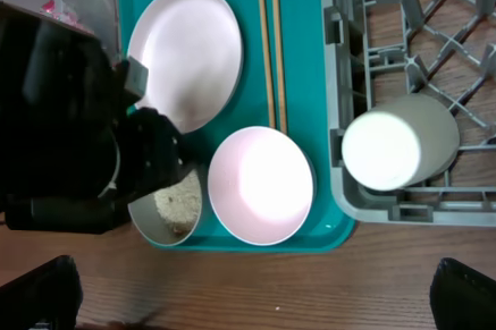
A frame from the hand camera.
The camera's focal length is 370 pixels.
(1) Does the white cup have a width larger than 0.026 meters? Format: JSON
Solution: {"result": true}
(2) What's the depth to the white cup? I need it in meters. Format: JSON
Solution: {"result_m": 0.250}
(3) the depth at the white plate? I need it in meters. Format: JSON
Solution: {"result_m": 0.474}
